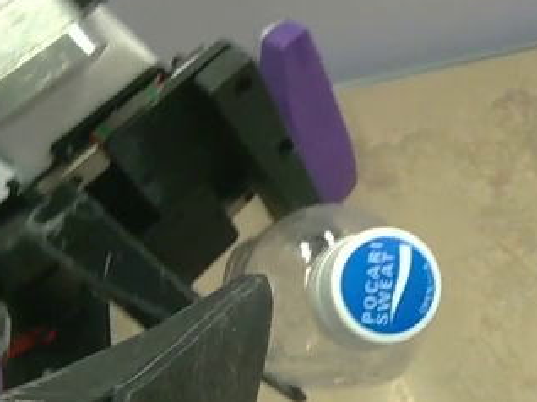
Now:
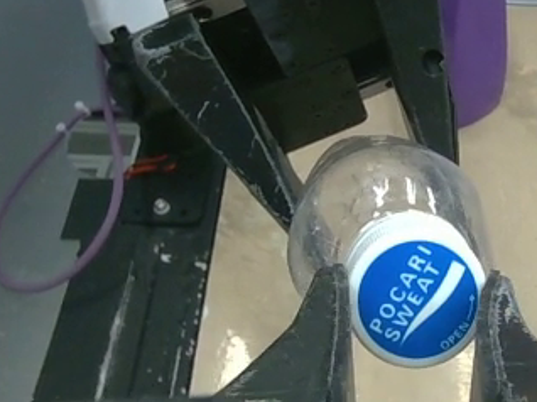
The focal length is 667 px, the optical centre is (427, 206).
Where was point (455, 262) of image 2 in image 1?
moved
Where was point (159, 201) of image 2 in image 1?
[47, 371]
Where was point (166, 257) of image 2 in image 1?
out of view
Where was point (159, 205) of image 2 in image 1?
[48, 373]
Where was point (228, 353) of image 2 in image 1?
out of view
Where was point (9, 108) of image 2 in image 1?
out of view
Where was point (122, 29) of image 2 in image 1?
out of view
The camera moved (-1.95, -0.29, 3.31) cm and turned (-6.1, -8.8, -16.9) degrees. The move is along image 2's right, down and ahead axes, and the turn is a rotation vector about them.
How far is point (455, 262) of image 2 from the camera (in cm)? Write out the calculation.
Match in image 1: it moved, so can't triangulate
Depth by eye ≈ 13.4 cm
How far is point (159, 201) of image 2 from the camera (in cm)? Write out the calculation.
Match in image 1: (47, 371)
Lens distortion: small
Corrected for the turn = (47, 371) rotated by (6.1, 8.8, 16.9) degrees = (157, 196)
Shift in y = 196 − 201 = -5 px, too small to triangulate
Depth by eye ≈ 59.3 cm
